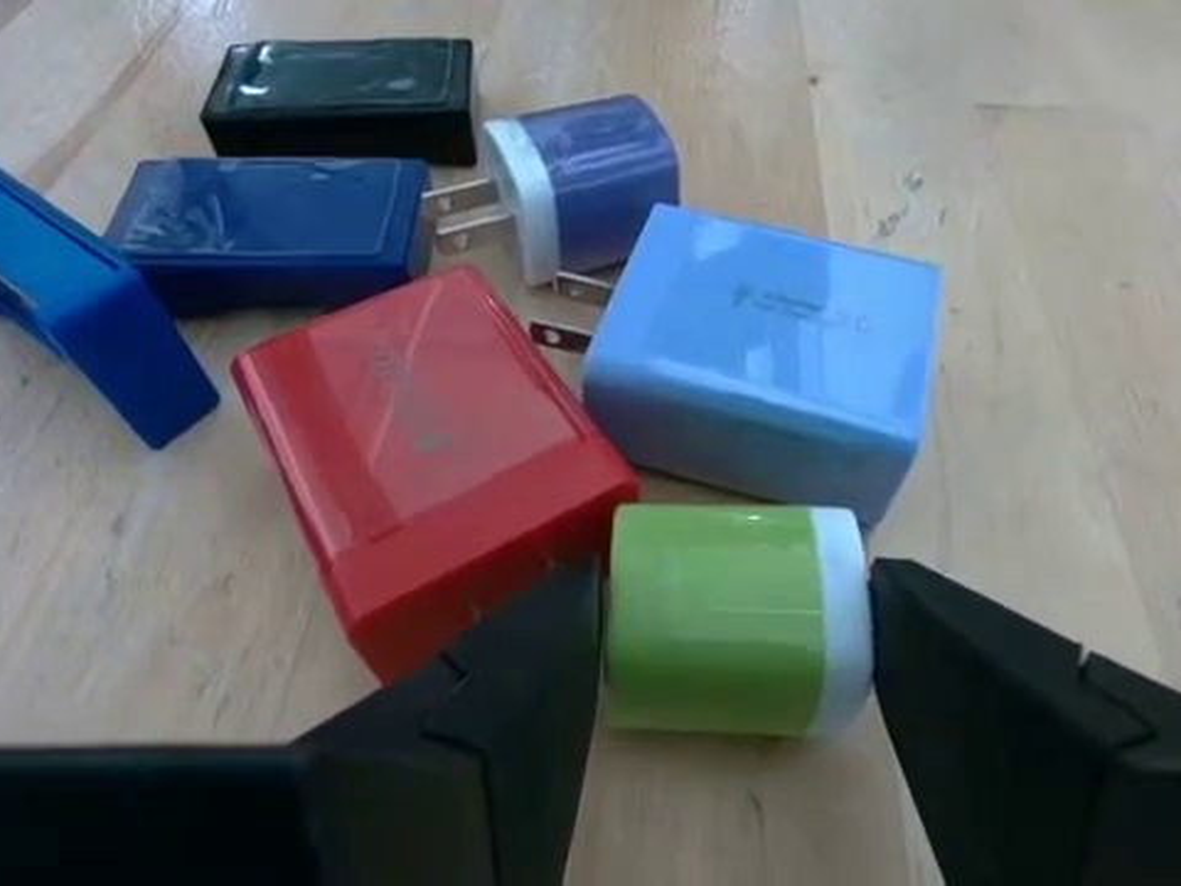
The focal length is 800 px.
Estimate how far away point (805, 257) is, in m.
0.141
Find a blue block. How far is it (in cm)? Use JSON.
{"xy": [45, 279], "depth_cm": 12.4}
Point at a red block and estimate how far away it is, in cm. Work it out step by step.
Pixel: (461, 481)
Edge pixels: (300, 524), (566, 391)
Span in the image = √((566 − 300)² + (524 − 391)²) = 297 px
True span ≈ 4.2 cm
Depth = focal length × true span / span in the image = 800 × 4.2 / 297 = 11.3 cm
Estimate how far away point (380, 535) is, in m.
0.107
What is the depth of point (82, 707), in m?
0.119
